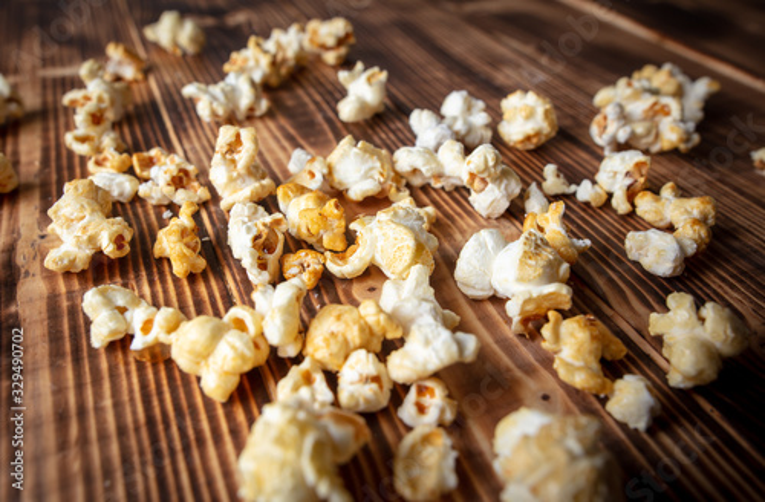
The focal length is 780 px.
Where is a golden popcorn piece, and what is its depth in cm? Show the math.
Position in the image: (696, 339)
Edges: (655, 312), (725, 357)
Size in pixels = sqrt((725 - 655)^2 + (357 - 312)^2) = 83 px
Real size ≈ 2.4 cm
Depth = focal length * real size / size in pixels = 780 * 2.4 / 83 = 22.6 cm
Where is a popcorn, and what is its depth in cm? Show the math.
Position in the image: (651, 110)
Edges: (589, 127), (718, 89)
Size in pixels = sqrt((718 - 589)^2 + (127 - 89)^2) = 134 px
Real size ≈ 5.5 cm
Depth = focal length * real size / size in pixels = 780 * 5.5 / 134 = 32.0 cm
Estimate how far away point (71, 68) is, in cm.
38.4
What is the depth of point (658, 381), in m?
0.231
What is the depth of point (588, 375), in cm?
22.1
